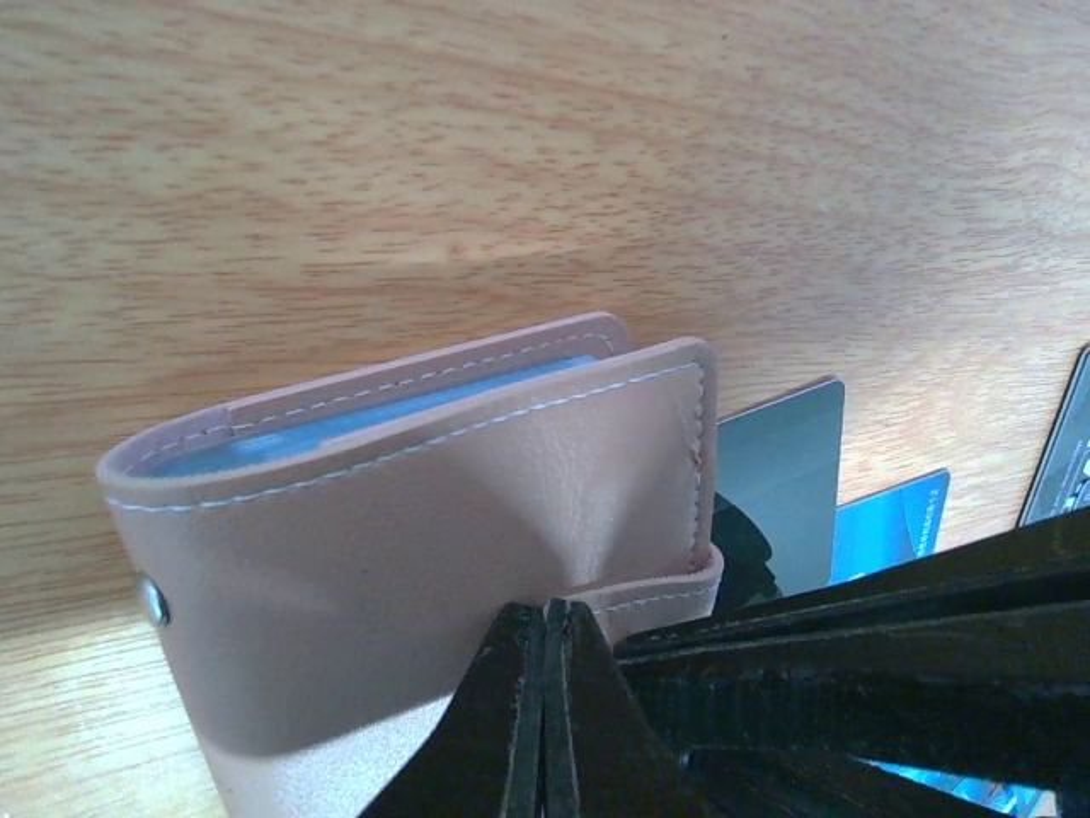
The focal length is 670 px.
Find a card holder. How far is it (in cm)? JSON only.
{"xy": [334, 532], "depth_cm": 7.8}
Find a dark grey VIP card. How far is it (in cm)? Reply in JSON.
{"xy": [1061, 481], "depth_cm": 19.9}
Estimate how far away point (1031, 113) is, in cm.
13.8
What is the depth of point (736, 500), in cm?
13.3
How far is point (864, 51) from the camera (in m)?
0.11
